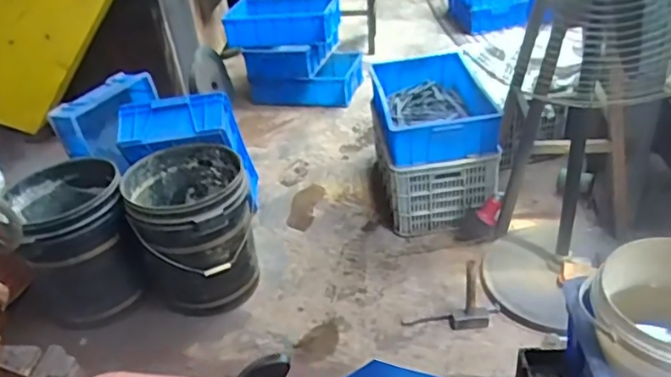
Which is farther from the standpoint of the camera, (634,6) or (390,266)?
(390,266)

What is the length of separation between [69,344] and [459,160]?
1405mm

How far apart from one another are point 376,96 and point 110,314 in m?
1.25

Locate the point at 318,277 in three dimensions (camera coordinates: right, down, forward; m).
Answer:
(-0.058, 0.305, 2.024)

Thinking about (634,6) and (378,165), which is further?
(378,165)

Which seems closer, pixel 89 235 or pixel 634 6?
pixel 634 6

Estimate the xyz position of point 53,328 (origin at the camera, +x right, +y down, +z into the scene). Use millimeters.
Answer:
(-922, 455, 1914)

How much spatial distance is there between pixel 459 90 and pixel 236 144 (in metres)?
0.86

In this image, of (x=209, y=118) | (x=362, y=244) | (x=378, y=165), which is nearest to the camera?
(x=209, y=118)

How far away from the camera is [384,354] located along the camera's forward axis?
1691mm

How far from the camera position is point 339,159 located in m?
2.85

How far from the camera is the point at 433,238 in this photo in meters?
2.12

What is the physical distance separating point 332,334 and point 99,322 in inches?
30.03

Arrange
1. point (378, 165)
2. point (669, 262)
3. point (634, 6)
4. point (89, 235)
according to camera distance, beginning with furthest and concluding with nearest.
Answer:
point (378, 165) > point (89, 235) > point (634, 6) > point (669, 262)

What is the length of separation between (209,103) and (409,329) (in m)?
0.98

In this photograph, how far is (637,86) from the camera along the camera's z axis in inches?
48.50

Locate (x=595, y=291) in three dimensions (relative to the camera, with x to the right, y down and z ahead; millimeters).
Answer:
(265, 105, 600)

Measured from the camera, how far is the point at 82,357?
6.080ft

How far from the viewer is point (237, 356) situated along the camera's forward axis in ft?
5.64

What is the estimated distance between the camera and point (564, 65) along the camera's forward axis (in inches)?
80.64

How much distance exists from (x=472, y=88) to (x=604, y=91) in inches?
37.61

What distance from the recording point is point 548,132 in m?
2.26

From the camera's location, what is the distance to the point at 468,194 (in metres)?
2.05
